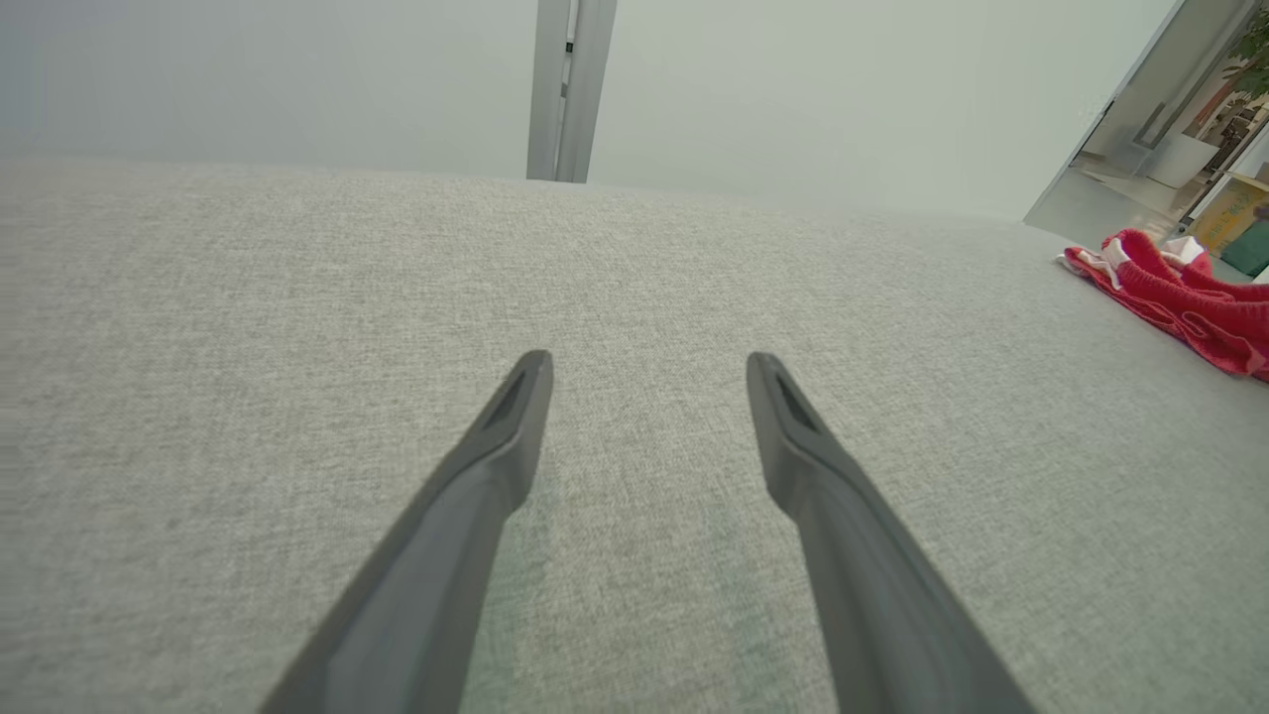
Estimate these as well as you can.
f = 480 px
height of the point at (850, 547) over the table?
It's 0.055 m up.

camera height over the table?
The camera is at 0.109 m.

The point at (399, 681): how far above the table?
Its height is 0.042 m.

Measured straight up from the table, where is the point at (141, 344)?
Its height is 0.000 m.

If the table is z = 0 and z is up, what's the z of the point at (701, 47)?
Its height is 0.039 m.

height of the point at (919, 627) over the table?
Its height is 0.058 m.

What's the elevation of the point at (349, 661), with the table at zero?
It's 0.044 m up.

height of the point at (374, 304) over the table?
Its height is 0.000 m.

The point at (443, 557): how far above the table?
It's 0.042 m up.

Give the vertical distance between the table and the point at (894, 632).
Its height is 0.057 m.

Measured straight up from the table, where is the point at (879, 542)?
It's 0.057 m up.

